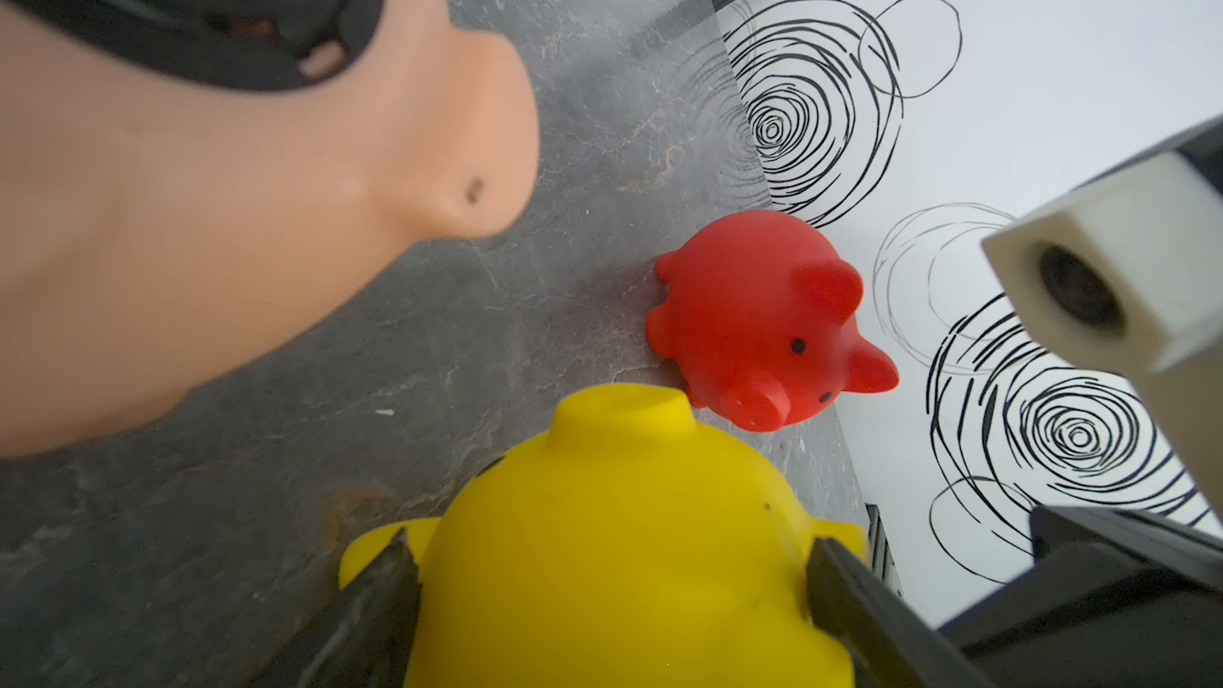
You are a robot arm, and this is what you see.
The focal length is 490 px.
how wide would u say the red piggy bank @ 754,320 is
10.4 cm or so.

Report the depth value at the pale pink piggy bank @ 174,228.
Estimated at 3.9 cm.

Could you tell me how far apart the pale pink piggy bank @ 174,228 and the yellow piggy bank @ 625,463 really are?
7.7 cm or so.

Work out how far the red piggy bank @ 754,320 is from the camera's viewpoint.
Roughly 23.6 cm.

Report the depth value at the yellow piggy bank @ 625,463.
That's 9.5 cm.

